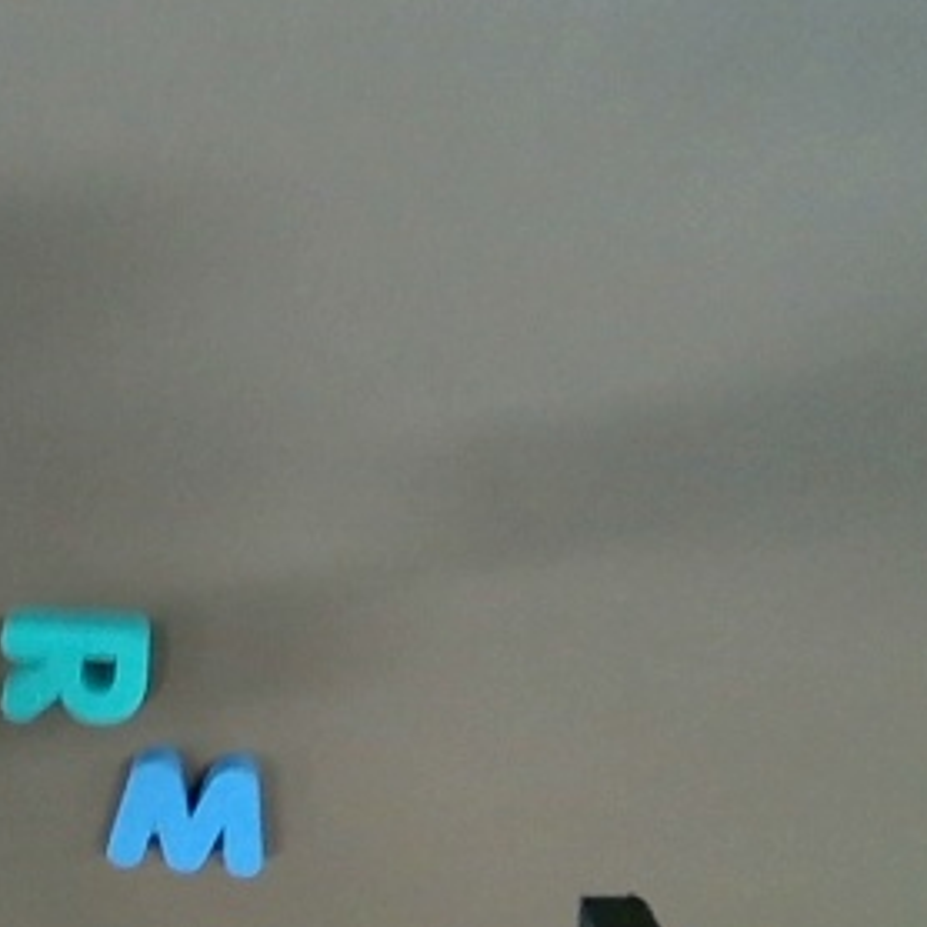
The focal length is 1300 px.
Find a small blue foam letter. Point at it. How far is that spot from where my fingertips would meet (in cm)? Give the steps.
Where the fingertips would meet: at (202, 918), depth ≈ 16.4 cm
Small blue foam letter: at (158, 808), depth ≈ 31.4 cm
Ahead = object depth − fingertip depth = 31.4 − 16.4 = 15.0 cm
Right of the fingertips ≈ -2.1 cm
Down from the fingertips ≈ 2.8 cm
Distance = √(ahead² + right² + down²) = √(15.0² + (-2.1)² + 2.8²) = 15.4 cm
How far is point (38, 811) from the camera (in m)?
0.32
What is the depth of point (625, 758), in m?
0.32
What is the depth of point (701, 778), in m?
0.32
